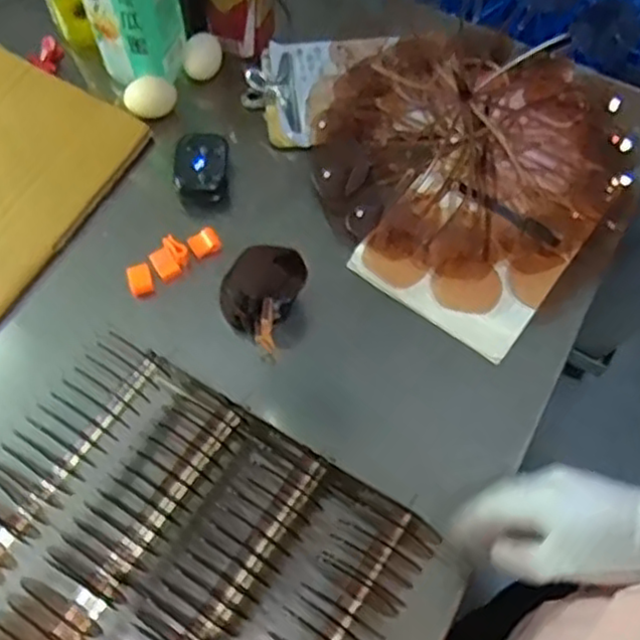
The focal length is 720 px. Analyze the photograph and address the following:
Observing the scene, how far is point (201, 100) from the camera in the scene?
80.0 centimetres

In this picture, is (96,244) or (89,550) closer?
(89,550)

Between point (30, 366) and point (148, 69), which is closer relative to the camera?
point (30, 366)

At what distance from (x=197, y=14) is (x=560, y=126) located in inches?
16.08

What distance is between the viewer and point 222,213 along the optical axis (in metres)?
0.733

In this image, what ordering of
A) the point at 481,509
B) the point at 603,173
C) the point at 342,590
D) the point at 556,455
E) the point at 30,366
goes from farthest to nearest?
1. the point at 556,455
2. the point at 603,173
3. the point at 30,366
4. the point at 342,590
5. the point at 481,509

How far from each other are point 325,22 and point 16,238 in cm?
51.4

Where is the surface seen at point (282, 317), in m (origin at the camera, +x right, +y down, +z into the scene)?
(-0.035, -0.002, 0.671)

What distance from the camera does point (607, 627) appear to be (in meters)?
0.335

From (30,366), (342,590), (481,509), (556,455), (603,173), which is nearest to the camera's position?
(481,509)

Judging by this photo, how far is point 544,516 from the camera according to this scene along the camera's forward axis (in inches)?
18.90

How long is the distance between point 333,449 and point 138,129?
0.387 metres

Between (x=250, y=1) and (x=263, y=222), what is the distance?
0.771 ft

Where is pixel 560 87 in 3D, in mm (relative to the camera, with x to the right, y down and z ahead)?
(261, -254, 783)

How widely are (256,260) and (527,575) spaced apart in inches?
13.73

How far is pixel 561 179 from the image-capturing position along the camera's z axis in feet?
2.384

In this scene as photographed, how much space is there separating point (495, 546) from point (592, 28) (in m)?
0.703

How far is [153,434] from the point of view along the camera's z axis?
643 millimetres

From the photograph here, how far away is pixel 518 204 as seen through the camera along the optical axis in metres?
0.718

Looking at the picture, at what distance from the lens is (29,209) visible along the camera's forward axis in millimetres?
701

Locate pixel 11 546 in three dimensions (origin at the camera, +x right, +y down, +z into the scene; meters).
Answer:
(-0.261, 0.192, 0.608)

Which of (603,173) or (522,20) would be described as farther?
(522,20)

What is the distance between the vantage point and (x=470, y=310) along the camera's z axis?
67.0cm
